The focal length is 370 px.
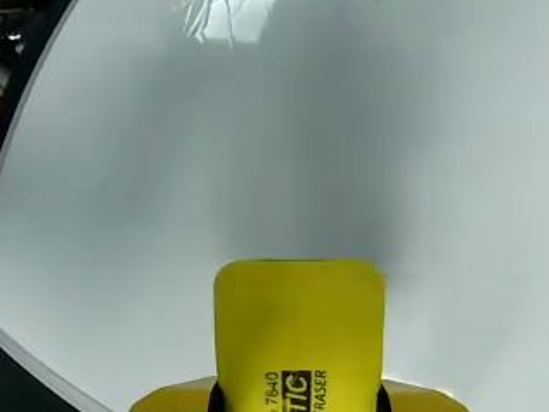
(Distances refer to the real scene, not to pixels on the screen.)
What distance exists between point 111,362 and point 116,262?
0.228 feet

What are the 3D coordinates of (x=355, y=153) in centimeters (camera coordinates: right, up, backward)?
(4.6, 3.0, -20.1)

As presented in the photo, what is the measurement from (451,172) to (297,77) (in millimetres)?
110

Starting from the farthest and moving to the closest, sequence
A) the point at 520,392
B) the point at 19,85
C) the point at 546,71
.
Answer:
the point at 19,85, the point at 546,71, the point at 520,392

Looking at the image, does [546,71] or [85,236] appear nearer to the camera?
[546,71]

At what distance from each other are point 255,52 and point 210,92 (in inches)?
1.60

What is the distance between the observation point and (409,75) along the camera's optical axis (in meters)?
0.203

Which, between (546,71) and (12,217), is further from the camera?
(12,217)

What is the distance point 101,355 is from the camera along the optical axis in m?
0.219

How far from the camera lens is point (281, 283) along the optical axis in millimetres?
98

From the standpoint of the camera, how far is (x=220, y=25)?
24.6cm

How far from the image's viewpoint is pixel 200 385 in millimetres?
94

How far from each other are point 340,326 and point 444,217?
117 mm

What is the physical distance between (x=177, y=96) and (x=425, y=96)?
162mm

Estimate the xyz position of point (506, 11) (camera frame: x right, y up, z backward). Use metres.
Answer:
(0.161, 0.143, -0.194)

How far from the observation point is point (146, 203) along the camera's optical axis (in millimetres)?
230

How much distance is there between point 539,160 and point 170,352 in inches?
9.92

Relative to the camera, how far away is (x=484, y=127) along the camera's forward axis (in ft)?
0.607

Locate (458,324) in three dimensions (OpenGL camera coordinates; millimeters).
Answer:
(97, -62, -169)

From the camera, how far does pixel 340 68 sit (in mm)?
214

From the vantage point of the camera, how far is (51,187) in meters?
0.259

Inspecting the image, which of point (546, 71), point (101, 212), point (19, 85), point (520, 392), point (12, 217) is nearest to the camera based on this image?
point (520, 392)

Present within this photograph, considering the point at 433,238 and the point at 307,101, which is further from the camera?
the point at 307,101
